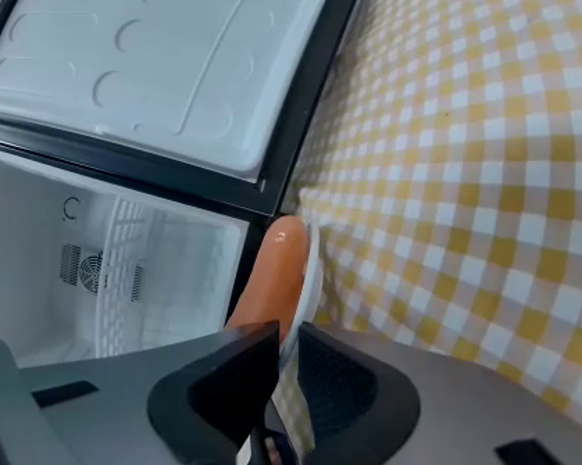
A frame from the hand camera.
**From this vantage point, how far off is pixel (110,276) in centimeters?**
Around 25 centimetres

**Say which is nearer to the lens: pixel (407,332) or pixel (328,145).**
Pixel (407,332)

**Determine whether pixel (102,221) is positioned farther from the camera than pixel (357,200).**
Yep

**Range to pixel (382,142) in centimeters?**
Around 13 centimetres

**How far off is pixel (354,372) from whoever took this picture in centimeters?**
Around 6 centimetres

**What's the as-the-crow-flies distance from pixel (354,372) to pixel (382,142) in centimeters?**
Around 14 centimetres

